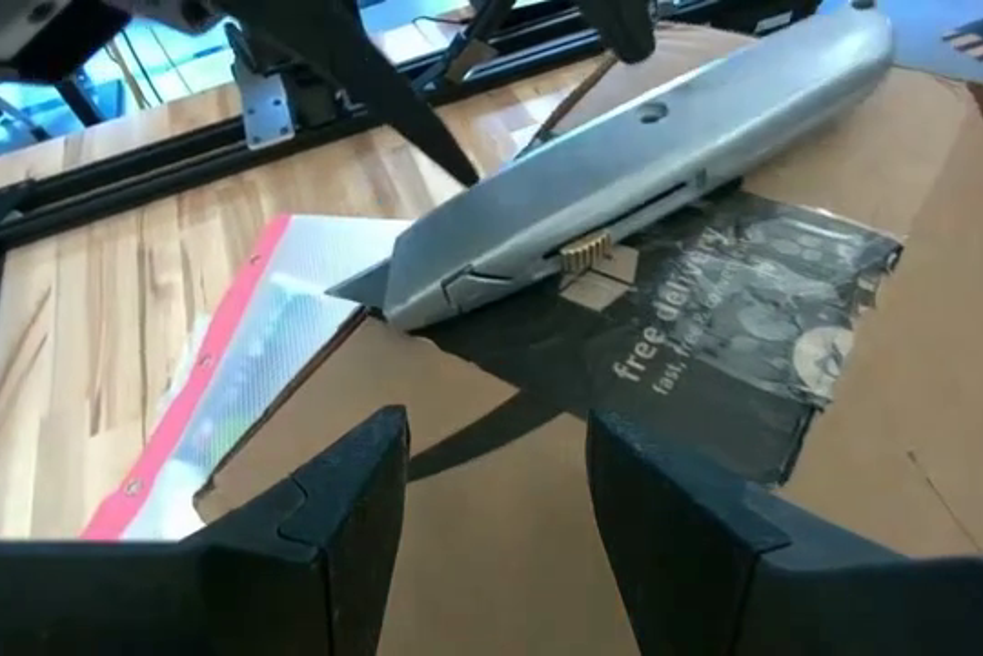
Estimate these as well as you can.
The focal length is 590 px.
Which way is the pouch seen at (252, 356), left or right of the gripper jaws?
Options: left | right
left
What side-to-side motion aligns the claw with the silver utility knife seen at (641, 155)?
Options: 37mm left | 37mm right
37mm right
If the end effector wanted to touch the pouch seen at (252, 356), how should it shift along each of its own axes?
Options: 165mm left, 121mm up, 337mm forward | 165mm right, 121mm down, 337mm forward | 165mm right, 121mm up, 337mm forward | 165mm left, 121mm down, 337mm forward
165mm left, 121mm down, 337mm forward
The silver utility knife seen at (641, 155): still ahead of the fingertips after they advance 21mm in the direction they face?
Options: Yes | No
Yes
